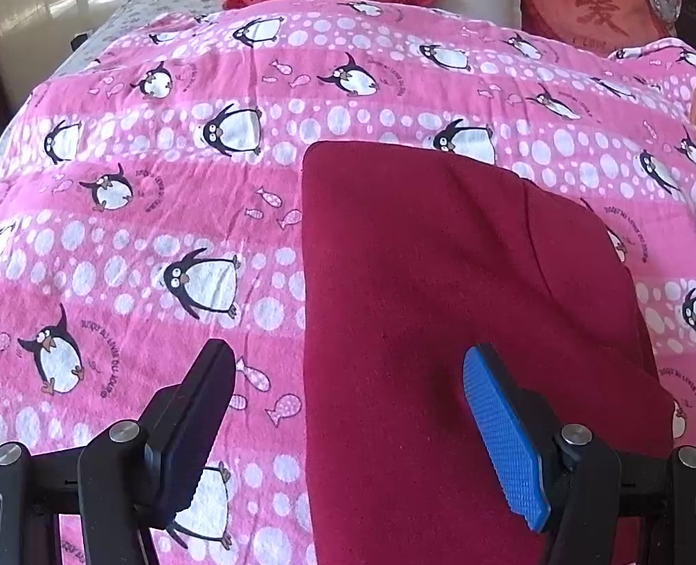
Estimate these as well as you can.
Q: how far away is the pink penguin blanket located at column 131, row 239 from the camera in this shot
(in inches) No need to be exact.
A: Estimated at 11 in.
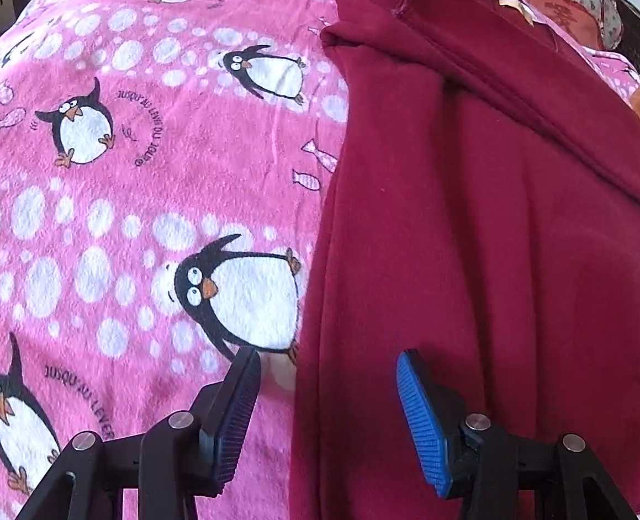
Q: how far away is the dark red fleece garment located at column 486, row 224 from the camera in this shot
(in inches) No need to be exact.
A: Estimated at 6 in.
